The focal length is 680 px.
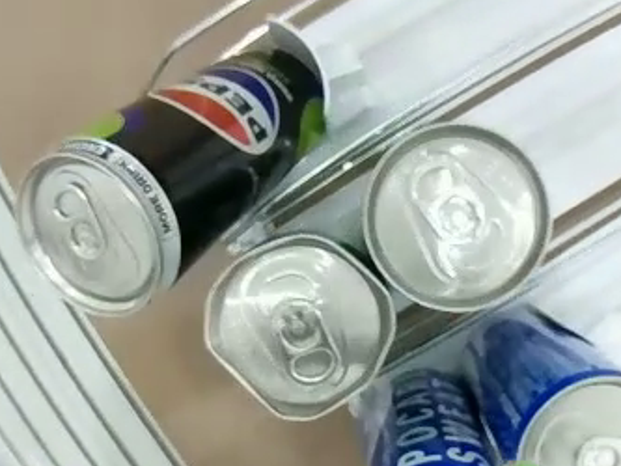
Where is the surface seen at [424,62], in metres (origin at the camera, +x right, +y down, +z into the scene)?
(0.050, -0.077, 0.294)

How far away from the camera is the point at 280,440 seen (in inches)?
12.56

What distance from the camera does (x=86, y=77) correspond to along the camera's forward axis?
1.052ft

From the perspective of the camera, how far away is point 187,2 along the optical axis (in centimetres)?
30.8

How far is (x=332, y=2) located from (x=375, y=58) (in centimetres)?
3.3

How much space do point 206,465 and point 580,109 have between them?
0.26 meters

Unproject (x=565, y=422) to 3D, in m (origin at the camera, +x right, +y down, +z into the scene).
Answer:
(0.072, 0.052, 0.177)

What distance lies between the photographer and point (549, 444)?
179mm

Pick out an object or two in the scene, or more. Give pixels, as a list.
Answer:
- can tops [295,330]

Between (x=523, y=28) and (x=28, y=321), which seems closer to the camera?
(x=523, y=28)

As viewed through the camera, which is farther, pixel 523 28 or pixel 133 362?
pixel 133 362

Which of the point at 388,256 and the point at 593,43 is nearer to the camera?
the point at 388,256

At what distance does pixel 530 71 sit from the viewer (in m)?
0.30

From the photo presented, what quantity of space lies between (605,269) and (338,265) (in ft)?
0.55

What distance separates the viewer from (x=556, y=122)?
0.30 meters

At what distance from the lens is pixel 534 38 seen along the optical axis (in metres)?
0.28

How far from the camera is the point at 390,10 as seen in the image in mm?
295

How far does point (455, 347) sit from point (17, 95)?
254mm
